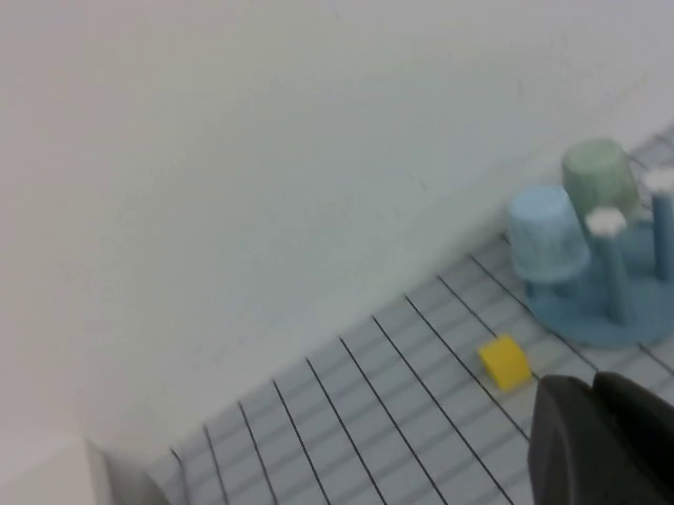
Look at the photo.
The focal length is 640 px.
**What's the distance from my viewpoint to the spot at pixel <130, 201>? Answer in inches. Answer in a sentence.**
The depth at the spot at pixel <130, 201> is 23.5 inches.

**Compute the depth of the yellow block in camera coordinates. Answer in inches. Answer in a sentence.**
The camera is separated from the yellow block by 24.5 inches.

